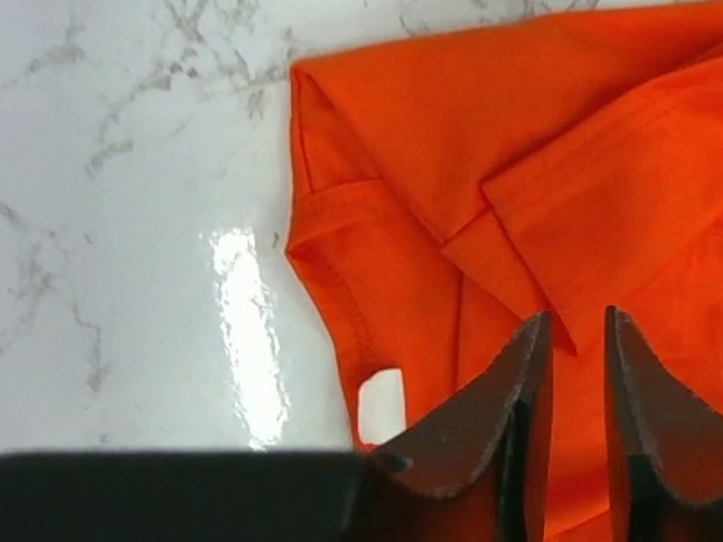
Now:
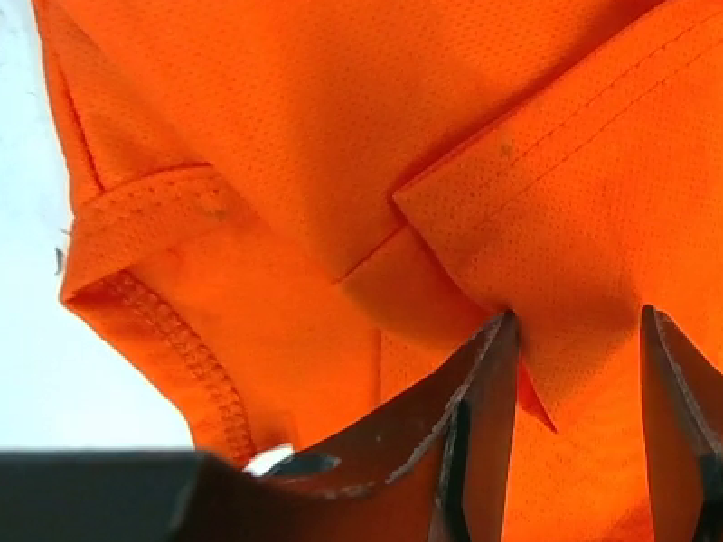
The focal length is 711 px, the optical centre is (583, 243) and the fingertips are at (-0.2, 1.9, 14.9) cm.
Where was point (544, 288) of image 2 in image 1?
[568, 256]
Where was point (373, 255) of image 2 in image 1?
[467, 225]
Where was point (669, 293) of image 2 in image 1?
[644, 269]
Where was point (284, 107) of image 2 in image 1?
[423, 143]
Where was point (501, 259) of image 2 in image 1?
[541, 233]
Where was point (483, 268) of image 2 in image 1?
[530, 237]
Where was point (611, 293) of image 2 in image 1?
[608, 265]
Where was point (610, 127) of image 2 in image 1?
[603, 157]
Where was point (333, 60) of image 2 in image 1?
[449, 119]
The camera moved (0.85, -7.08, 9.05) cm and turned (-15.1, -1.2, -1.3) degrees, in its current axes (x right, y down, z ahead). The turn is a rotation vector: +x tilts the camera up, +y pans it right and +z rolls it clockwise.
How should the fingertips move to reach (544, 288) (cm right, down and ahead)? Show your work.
In image 1: (568, 256)
Lens distortion: small
With the camera's turn undone = (568, 256) rotated by (15.1, 1.2, 1.3) degrees = (585, 65)
Disparity in y = 65 - 288 = -223 px
Pixels from centre = 65 - 243 = -178 px
Depth = (focal length * move down - pixels from centre * move ahead) / disparity = (711 * (-7.08) - (-178) * 9.05) / (-223) = (-5033.88 - (-1610.9)) / (-223) = -3422.98 / (-223) = 15.3 cm
Right of the camera = (x - centre x) * depth / focal length = (544 - 583) * 15.3 / 711 = -0.8 cm
Down from the camera = (y - centre y) * depth / focal length = (288 - 243) * 15.3 / 711 = 1.0 cm
Offset = (right, down, depth) - fingertips = (-0.8, 1.0, 15.3) - (-0.2, 1.9, 14.9) = (-0.6, -0.9, 0.4) cm
Between the fingers? maybe
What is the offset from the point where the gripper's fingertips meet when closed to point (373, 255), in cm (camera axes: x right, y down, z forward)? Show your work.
In image 1: (467, 225)
Lens distortion: small
With the camera's turn undone = (467, 225) rotated by (15.1, 1.2, 1.3) degrees = (480, 29)
Disparity in y = 29 - 255 = -226 px
Pixels from centre = 29 - 243 = -214 px
Depth = (focal length * move down - pixels from centre * move ahead) / disparity = (711 * (-7.08) - (-214) * 9.05) / (-226) = (-5033.88 - (-1936.7)) / (-226) = -3097.18 / (-226) = 13.7 cm
Right of the camera = (x - centre x) * depth / focal length = (373 - 583) * 13.7 / 711 = -4.0 cm
Down from the camera = (y - centre y) * depth / focal length = (255 - 243) * 13.7 / 711 = 0.2 cm
Offset = (right, down, depth) - fingertips = (-4.0, 0.2, 13.7) - (-0.2, 1.9, 14.9) = (-3.8, -1.7, -1.2) cm
Between the fingers? no
